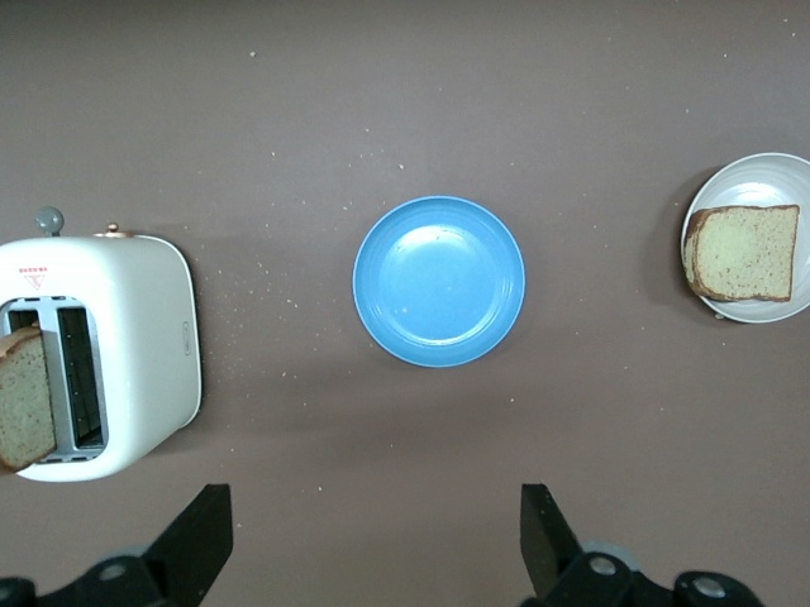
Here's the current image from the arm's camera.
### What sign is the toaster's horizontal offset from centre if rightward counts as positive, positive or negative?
negative

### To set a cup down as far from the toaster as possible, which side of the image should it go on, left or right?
right

